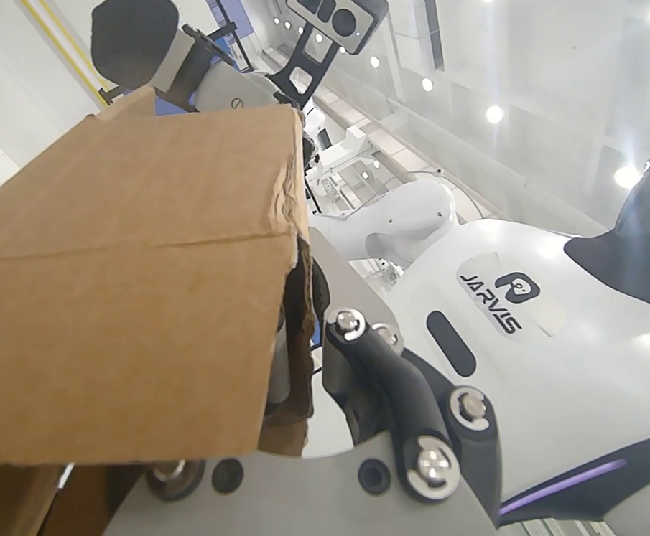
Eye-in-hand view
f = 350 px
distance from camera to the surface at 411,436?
6.7 cm.
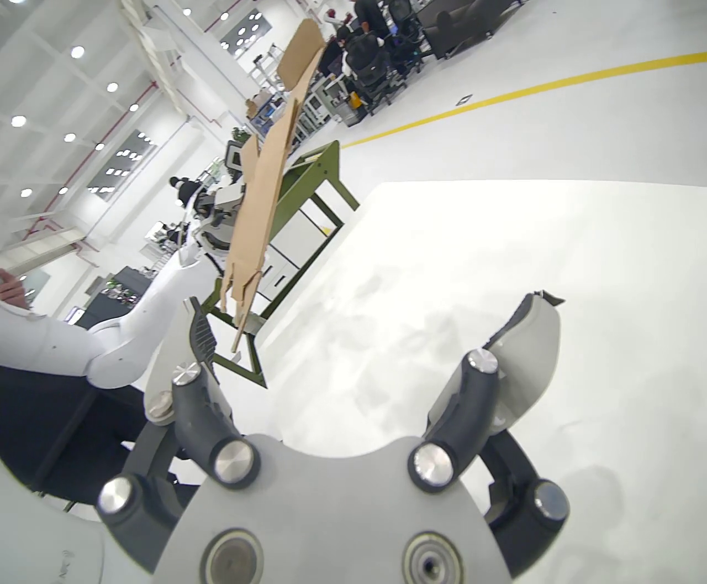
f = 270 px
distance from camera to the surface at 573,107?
128.2 cm.
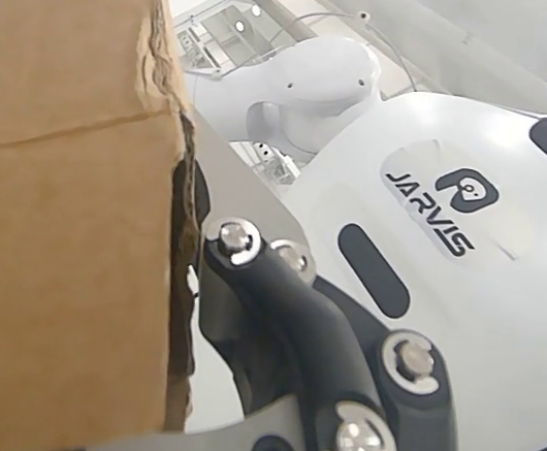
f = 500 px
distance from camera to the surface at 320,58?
49.1 cm.
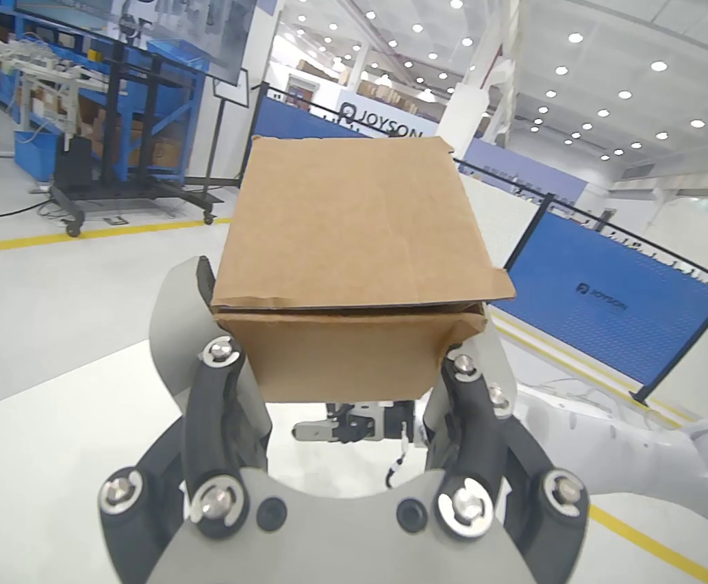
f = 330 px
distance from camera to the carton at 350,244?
10.2 cm.
